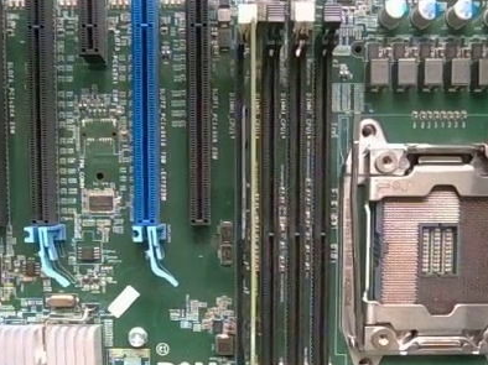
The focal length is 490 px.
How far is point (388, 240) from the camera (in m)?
0.193
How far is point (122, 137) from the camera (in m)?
0.195
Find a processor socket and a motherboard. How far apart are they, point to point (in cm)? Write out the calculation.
Processor socket: pixel (437, 218), depth: about 19.3 cm
Motherboard: pixel (165, 274), depth: about 18.1 cm
Gap across the image: about 10.9 cm
Depth gap = 19.3 - 18.1 = 1.2 cm
Straight-line distance = sqrt(gap across the image^2 + depth gap^2) = sqrt(10.9^2 + 1.2^2) = 11.0 cm
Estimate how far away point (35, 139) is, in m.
0.186
